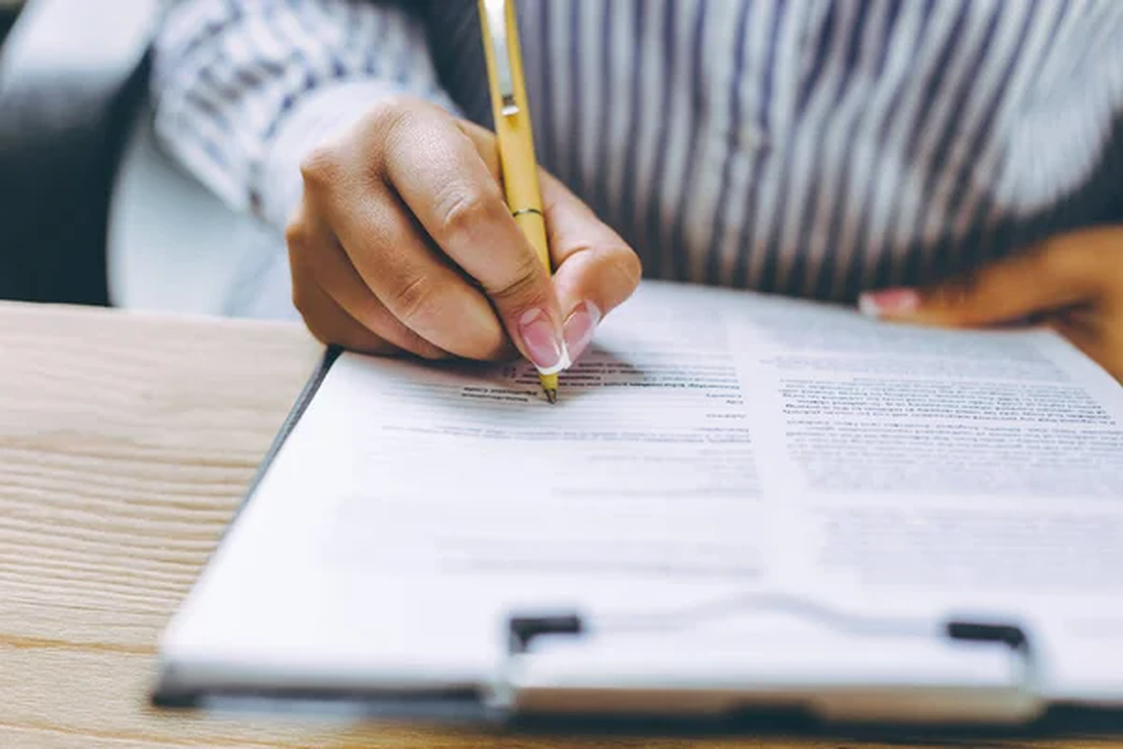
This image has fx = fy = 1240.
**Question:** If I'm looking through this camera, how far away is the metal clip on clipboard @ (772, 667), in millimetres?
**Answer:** I'd estimate 235 mm.

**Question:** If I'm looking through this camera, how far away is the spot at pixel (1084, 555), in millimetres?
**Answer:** I'd estimate 267 mm.

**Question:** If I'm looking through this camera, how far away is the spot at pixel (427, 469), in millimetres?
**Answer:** I'd estimate 285 mm.

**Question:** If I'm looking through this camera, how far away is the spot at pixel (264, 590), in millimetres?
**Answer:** I'd estimate 250 mm.

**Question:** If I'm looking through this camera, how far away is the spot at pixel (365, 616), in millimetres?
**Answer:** I'd estimate 245 mm.

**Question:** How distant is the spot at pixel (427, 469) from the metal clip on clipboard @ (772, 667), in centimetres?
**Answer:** Close to 9.3 cm.

